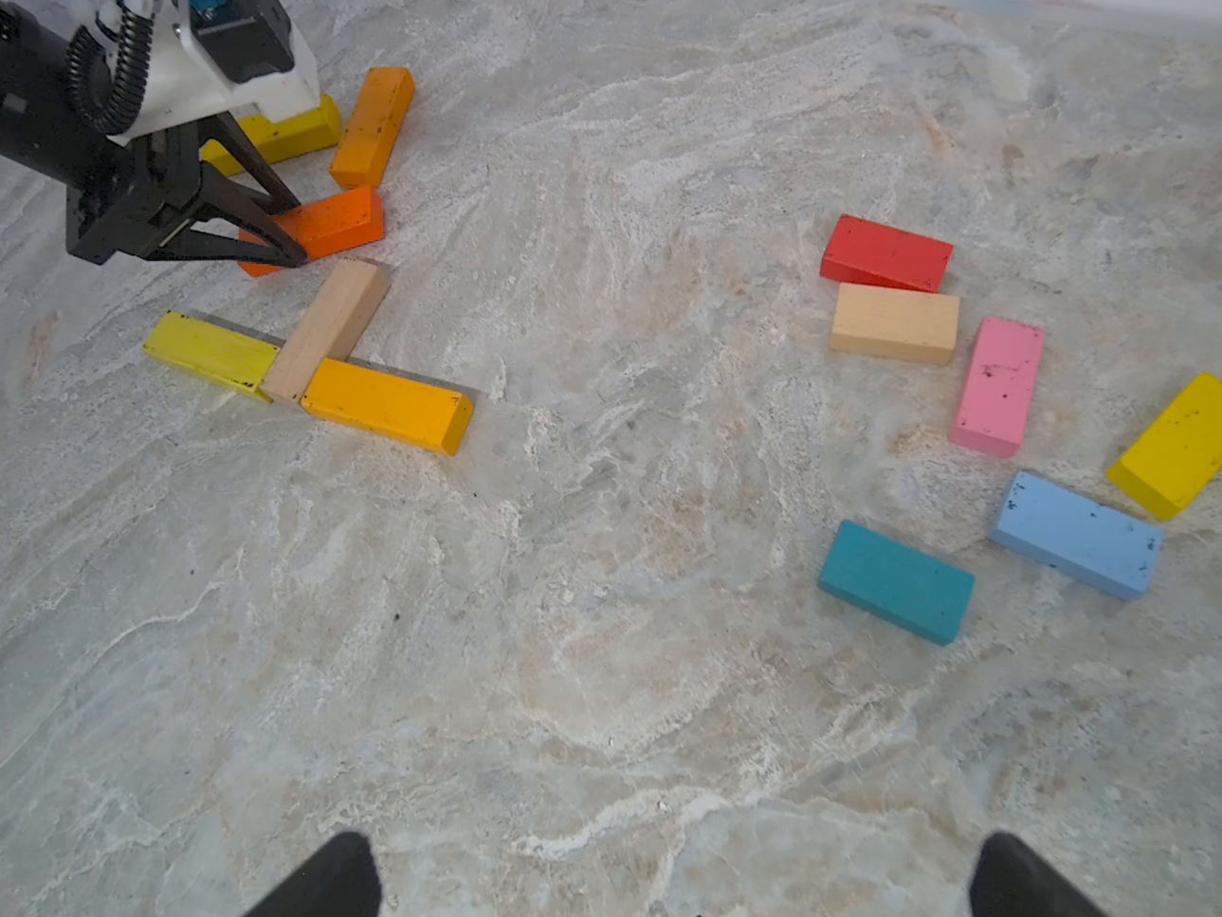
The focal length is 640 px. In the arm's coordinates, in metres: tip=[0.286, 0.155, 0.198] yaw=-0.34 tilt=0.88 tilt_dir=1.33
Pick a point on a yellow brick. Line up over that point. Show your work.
Yellow brick: at (1210, 420)
Going straight down, the gripper lands at: (736, 826)
Offset right in the picture ≈ 0.215 m
Offset up in the picture ≈ 0.154 m
Picture right, in the arm's axes = (cos(yaw), sin(yaw)) = (cos(-0.34), sin(-0.34)) = (0.943, -0.333)
Picture up, in the arm's axes = (-sin(yaw), cos(yaw)) = (0.333, 0.943)
Move = offset right × picture right + offset up × picture up = 0.215 × (0.943, -0.333) + 0.154 × (0.333, 0.943) = (0.254, 0.074) m
New position = tip + move = (0.286, 0.155) + (0.254, 0.074) = (0.540, 0.229) m
Length of the move = √(0.254² + 0.074²) = 0.265 m
Lined up already (within 0.02 m)? 0.265 ≥ 0.02, so no
